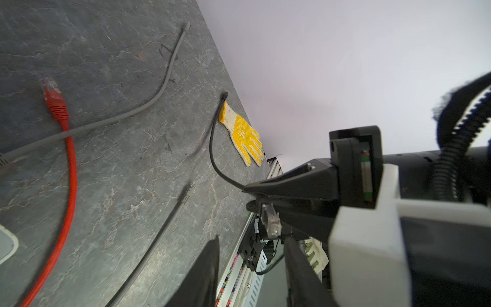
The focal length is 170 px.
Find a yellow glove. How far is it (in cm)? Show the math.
Position in the image: (244, 136)
Opposite edges: (224, 102), (261, 164)
Apparent size = √((261 − 224)² + (164 − 102)²) = 72 px
Physical size ≈ 22.4 cm
Depth = focal length × physical size / apparent size = 170 × 22.4 / 72 = 52.9 cm
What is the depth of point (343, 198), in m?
0.119
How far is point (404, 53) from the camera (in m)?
0.482
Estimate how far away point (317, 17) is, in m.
0.509
